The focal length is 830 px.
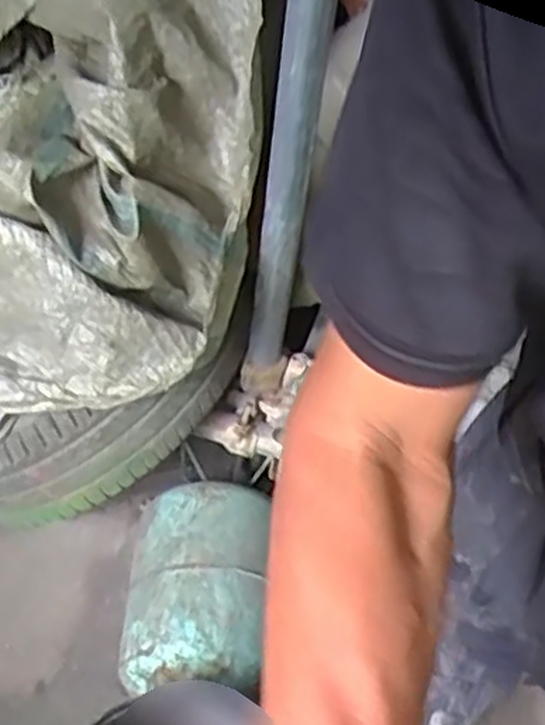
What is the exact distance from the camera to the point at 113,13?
0.866m

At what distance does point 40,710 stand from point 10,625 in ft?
0.451

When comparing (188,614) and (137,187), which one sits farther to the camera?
(188,614)

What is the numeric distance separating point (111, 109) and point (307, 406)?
61.8cm

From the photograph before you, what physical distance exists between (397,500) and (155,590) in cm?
80.6

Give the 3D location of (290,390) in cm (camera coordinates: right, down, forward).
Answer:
(2.5, 4.0, 116.9)

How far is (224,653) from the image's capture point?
1.026 meters

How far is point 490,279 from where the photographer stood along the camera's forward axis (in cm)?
28.8

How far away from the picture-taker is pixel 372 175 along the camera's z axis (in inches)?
12.15

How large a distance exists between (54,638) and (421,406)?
3.489ft

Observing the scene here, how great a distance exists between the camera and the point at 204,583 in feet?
3.522

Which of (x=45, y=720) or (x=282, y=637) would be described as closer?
(x=282, y=637)

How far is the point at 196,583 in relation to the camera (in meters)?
1.076

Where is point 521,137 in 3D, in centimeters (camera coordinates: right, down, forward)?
(7.1, -6.4, 24.9)

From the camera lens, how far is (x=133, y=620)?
43.13 inches

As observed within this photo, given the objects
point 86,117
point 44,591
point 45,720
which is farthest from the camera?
point 44,591

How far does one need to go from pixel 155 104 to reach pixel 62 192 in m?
0.140

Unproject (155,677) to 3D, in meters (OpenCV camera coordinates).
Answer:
(-0.147, 0.399, 1.031)

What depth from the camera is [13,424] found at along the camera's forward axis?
3.391 ft

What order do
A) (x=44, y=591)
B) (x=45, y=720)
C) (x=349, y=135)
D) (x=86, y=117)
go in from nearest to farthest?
(x=349, y=135)
(x=86, y=117)
(x=45, y=720)
(x=44, y=591)

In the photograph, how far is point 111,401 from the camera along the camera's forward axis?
100.9 centimetres

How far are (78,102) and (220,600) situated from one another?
0.626 meters

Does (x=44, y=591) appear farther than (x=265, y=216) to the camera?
Yes
